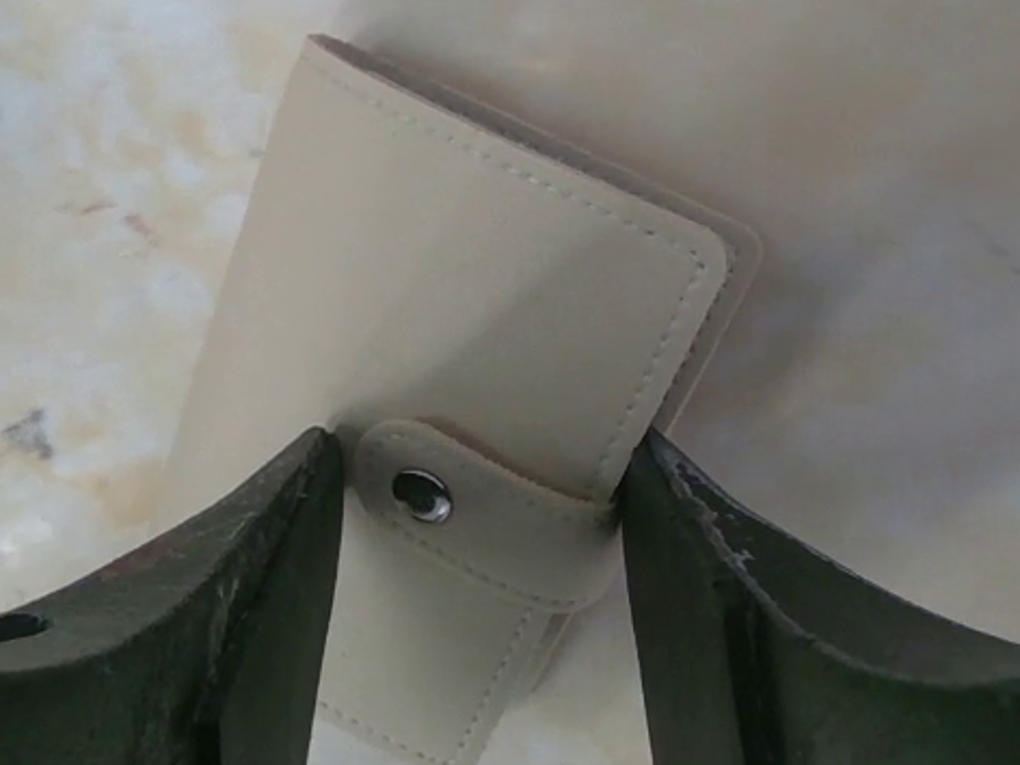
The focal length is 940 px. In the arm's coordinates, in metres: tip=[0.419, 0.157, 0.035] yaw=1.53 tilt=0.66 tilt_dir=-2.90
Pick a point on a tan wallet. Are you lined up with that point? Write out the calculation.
Tan wallet: at (478, 292)
Where the gripper would land if it went straight down: (483, 448)
Error right in the picture ≈ 0.000 m
Error up in the picture ≈ 0.027 m
Picture right, in the arm's axes = (cos(yaw), sin(yaw)) = (cos(1.53), sin(1.53)) = (0.041, 0.999)
Picture up, in the arm's axes = (-sin(yaw), cos(yaw)) = (-0.999, 0.041)
Move = error right × picture right + error up × picture up = 0.000 × (0.041, 0.999) + 0.027 × (-0.999, 0.041) = (-0.027, 0.001) m
New position = tip + move = (0.419, 0.157) + (-0.027, 0.001) = (0.392, 0.158) m
Length of the move = √((-0.027)² + 0.001²) = 0.027 m
Lined up (within 0.02 m)? 0.027 ≥ 0.02, so no
